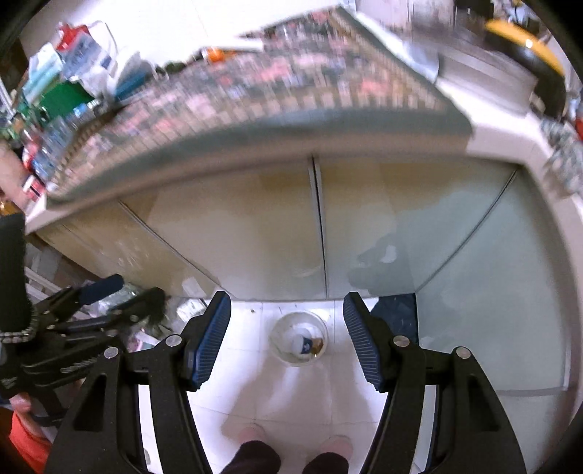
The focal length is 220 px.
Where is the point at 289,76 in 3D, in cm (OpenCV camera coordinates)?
(0.5, -19.3, 21.2)

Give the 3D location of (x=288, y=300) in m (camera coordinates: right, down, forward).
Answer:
(0.009, 0.220, 0.806)

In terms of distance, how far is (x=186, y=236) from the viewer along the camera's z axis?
395 millimetres

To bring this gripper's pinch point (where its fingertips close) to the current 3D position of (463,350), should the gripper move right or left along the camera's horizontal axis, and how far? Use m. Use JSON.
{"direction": "right", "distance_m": 0.067}

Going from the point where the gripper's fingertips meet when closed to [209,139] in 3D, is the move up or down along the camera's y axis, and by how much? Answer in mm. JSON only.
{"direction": "up", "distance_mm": 131}

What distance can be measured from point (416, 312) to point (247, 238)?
2.159 feet

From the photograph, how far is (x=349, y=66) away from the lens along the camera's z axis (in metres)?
0.21

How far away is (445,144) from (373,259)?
0.32m

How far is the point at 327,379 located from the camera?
25.84 inches

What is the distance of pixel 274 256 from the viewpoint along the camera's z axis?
460 mm

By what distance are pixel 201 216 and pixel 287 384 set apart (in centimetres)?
65.4

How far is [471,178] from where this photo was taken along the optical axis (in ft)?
0.71

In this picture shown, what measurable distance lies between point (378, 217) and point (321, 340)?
0.50m

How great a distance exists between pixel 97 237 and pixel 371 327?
61.5 cm

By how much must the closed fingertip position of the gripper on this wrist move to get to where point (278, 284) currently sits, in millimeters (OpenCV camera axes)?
(-22, 92, 511)

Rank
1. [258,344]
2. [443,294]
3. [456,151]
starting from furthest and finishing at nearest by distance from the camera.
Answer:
[258,344], [443,294], [456,151]

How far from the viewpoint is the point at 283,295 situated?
29.15 inches

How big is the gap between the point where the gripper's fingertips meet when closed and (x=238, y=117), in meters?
0.16

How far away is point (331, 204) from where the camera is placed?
295mm

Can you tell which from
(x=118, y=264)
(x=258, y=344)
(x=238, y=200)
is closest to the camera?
(x=238, y=200)

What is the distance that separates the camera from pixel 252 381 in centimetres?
69.5

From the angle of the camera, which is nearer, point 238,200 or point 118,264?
point 238,200

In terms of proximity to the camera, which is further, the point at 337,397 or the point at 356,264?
the point at 337,397

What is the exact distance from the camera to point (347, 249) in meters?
0.41

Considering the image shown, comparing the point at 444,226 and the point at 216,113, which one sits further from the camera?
the point at 444,226

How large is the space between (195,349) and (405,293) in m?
0.81

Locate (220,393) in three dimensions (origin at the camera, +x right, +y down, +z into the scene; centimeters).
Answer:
(-25.0, 58.5, 68.5)
